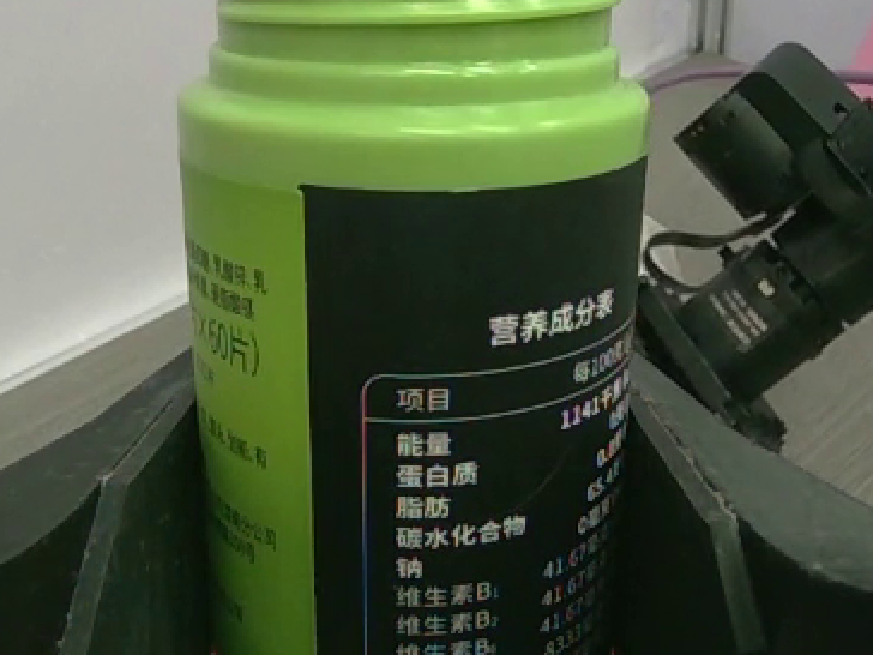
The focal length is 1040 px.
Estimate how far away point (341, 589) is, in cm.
10.3
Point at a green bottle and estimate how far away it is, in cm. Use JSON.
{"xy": [411, 116], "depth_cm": 9.1}
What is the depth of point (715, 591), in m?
0.084
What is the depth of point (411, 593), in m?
0.102
